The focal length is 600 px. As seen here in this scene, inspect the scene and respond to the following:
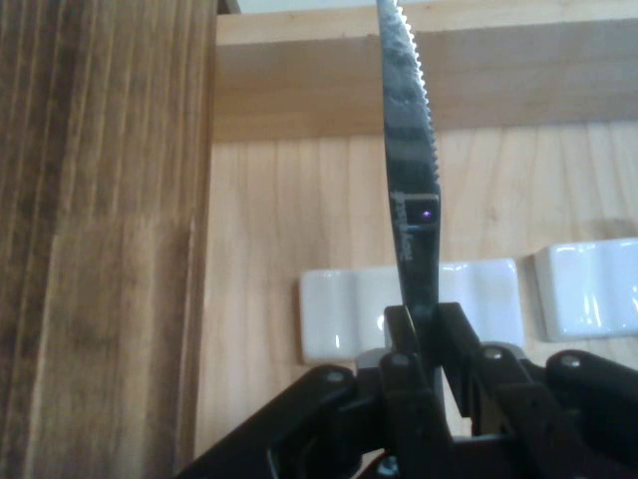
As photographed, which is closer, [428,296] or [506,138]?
[428,296]

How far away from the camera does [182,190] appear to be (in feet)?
0.693

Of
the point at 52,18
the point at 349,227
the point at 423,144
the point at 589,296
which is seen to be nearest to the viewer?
the point at 423,144

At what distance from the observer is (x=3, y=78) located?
233 millimetres

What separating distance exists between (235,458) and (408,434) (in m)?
0.030

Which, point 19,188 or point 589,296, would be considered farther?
point 589,296

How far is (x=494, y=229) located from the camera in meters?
0.309

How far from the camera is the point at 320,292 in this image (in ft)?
0.936

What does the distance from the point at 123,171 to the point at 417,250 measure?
0.109m

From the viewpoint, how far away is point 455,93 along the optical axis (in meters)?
0.296

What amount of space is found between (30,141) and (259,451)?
168mm

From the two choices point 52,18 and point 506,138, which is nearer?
point 52,18

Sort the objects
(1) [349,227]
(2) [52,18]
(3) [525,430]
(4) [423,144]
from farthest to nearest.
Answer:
(1) [349,227], (2) [52,18], (4) [423,144], (3) [525,430]

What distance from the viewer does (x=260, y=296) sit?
1.007ft

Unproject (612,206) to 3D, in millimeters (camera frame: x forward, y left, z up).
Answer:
(307, -148, 17)

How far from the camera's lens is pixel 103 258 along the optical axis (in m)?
0.206

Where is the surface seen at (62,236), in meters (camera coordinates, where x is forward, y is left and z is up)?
(0.210, 0.089, 0.001)

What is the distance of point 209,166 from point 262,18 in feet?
0.250

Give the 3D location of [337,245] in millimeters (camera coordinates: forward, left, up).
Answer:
(312, -9, -4)

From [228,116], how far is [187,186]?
0.106 meters

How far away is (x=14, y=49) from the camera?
23.7cm

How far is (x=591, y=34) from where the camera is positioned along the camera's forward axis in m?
0.260

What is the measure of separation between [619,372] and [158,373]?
0.431 ft
